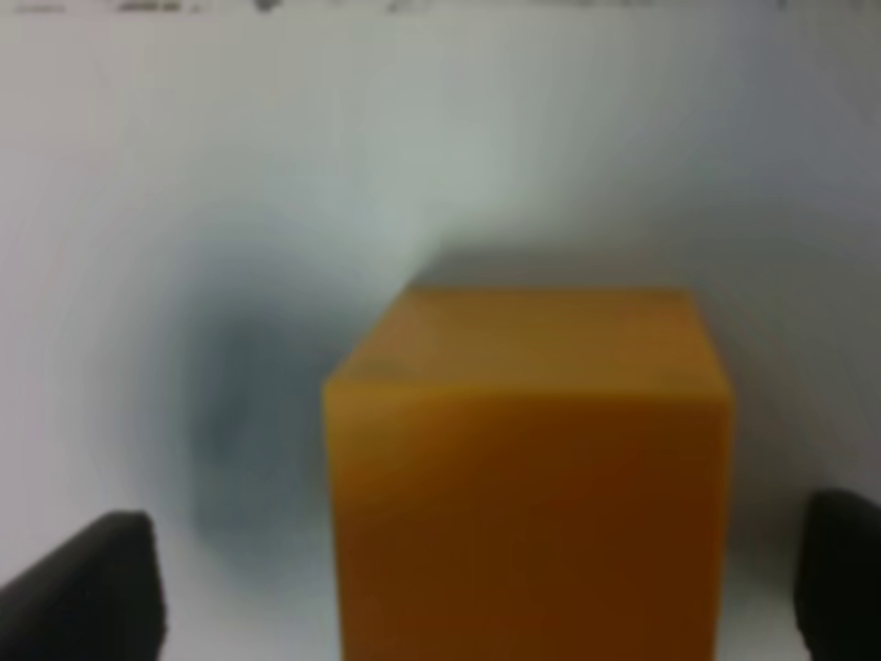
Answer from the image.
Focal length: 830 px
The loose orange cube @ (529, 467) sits 1.4 inches from the gripper's fingertips.
